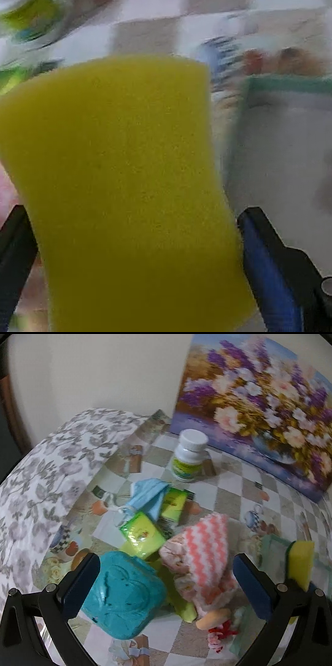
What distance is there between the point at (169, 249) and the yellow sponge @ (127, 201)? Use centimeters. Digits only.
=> 1.8
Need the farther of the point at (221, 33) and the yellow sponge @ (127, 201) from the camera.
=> point at (221, 33)
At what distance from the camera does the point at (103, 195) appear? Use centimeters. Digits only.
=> 10.3
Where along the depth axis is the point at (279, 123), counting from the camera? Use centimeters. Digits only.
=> 24.3
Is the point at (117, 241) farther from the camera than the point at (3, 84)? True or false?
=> false
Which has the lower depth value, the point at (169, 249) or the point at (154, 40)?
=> point at (169, 249)
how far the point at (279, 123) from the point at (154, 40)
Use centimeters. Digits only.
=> 13.1
